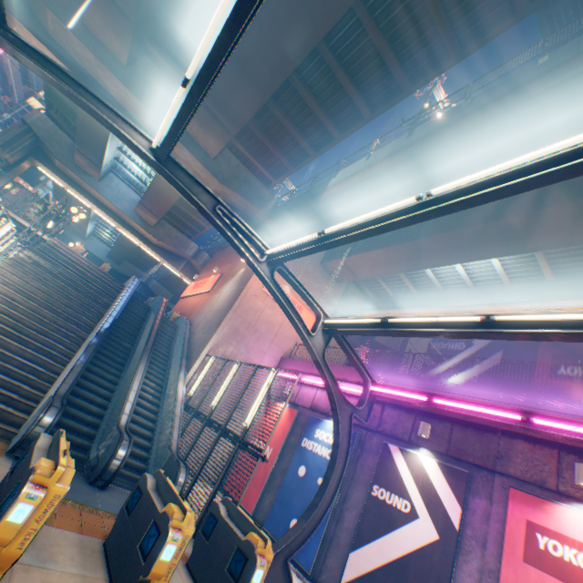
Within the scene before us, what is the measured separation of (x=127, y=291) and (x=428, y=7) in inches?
649

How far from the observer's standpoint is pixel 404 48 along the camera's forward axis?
33.2ft

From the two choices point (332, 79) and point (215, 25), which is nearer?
point (215, 25)

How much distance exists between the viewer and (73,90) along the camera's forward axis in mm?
5738

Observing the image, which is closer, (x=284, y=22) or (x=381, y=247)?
(x=284, y=22)

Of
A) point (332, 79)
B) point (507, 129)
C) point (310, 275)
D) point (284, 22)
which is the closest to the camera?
point (284, 22)

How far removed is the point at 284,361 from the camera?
16.8 m

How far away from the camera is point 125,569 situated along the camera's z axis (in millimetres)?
4559

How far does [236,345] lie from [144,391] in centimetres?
480

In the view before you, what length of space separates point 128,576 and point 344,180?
17.0 meters

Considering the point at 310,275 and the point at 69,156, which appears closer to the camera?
the point at 310,275

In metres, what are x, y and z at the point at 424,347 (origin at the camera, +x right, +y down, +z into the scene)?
(18.16, 7.62, 39.66)

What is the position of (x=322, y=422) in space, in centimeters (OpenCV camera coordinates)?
(126, 540, 1204)

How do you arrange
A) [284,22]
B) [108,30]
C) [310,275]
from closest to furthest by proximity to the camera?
[284,22]
[108,30]
[310,275]

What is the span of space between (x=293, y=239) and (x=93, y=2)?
13732 millimetres

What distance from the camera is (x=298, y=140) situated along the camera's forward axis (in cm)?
1458

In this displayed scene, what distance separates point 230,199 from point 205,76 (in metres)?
13.8

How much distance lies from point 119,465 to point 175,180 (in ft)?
24.1

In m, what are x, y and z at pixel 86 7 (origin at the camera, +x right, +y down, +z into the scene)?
(-8.68, -12.05, 12.38)

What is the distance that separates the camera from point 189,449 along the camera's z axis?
10.1m

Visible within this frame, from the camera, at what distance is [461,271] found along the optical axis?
53.6 ft

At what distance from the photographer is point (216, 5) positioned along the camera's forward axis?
11.5 metres

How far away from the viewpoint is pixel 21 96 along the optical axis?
3984 cm
